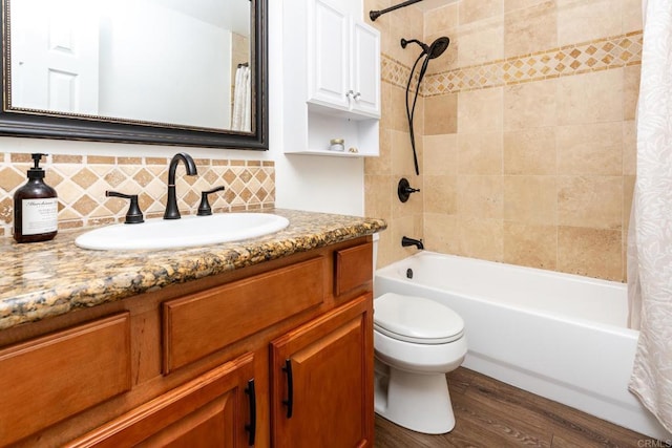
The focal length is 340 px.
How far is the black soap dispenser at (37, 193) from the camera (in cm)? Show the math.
Edge pixels: (35, 153), (35, 242)
True size: about 20.1 cm
Size in pixels = 242 - 153 = 89 px
Depth = focal length * true size / size in pixels = 340 * 20.1 / 89 = 76.8 cm
